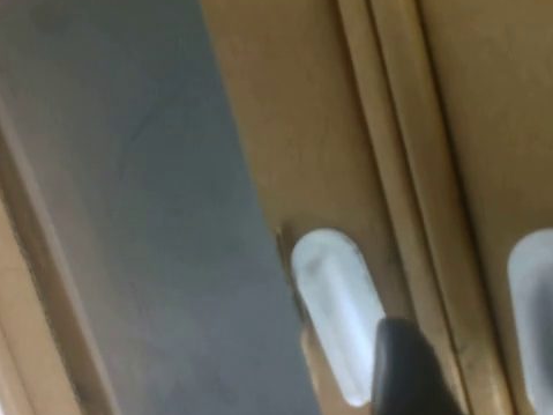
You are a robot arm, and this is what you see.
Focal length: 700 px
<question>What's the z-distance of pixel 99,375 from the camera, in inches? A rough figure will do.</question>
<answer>8</answer>
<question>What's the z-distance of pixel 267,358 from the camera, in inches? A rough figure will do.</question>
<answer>6</answer>
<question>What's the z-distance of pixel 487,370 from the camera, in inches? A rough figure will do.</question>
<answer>5</answer>
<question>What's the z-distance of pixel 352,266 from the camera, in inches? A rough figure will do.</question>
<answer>6</answer>
